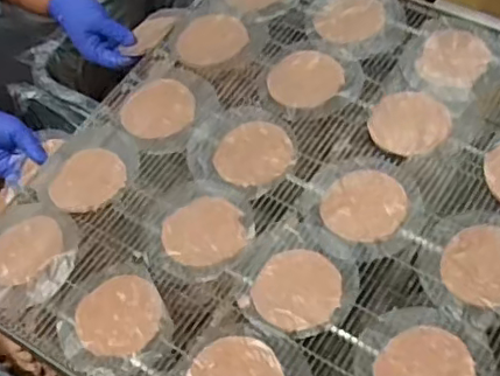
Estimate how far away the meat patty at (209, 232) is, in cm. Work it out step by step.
Opposite edges: (160, 233), (248, 233)
Actual span ≈ 9.2 cm
Apparent span = 248 − 160 = 88 px
Focal length ≈ 670 px
Depth = focal length × actual span ÷ apparent span = 670 × 9.2 ÷ 88 = 70.0 cm
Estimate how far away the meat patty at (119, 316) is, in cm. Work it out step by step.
Opposite edges: (73, 316), (165, 316)
Actual span ≈ 9.0 cm
Apparent span = 165 − 73 = 92 px
Depth = focal length × actual span ÷ apparent span = 670 × 9.0 ÷ 92 = 65.5 cm
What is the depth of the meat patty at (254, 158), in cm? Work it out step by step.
Opposite edges: (213, 154), (296, 154)
Actual span ≈ 9.2 cm
Apparent span = 296 − 213 = 83 px
Depth = focal length × actual span ÷ apparent span = 670 × 9.2 ÷ 83 = 74.3 cm
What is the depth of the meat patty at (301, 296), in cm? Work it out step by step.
Opposite edges: (249, 291), (343, 291)
Actual span ≈ 9.2 cm
Apparent span = 343 − 249 = 94 px
Depth = focal length × actual span ÷ apparent span = 670 × 9.2 ÷ 94 = 65.6 cm
